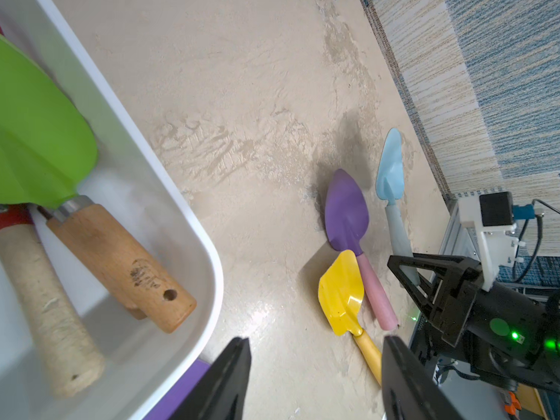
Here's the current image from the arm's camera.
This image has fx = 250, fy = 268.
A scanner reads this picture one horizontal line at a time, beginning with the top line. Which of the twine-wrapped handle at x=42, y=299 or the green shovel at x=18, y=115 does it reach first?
The green shovel.

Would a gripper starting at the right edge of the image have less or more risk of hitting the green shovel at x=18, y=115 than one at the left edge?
Less.

